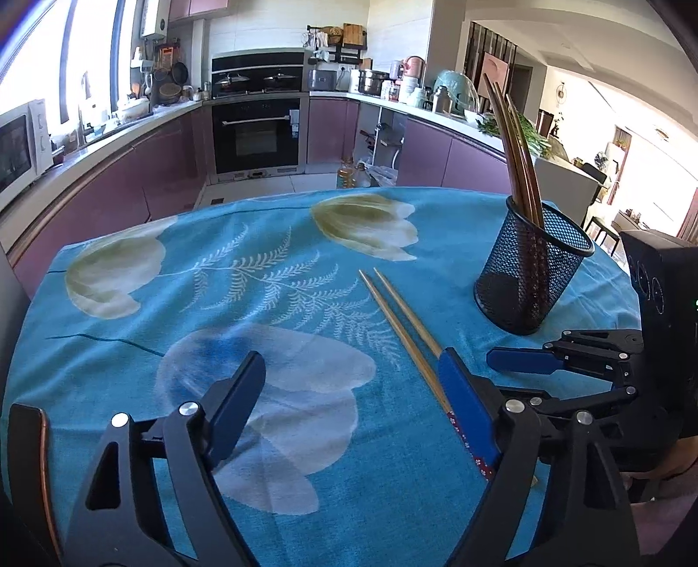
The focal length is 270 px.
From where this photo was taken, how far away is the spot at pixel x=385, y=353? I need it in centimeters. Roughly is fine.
approximately 19 cm
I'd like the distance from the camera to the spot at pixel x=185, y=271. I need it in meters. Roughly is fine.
approximately 0.22 m
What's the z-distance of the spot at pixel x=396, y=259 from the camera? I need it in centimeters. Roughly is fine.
approximately 27 cm
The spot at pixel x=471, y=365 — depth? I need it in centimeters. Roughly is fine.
approximately 18 cm
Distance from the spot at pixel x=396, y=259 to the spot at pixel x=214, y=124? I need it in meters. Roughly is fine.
approximately 2.31 m
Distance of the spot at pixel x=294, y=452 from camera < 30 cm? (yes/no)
yes
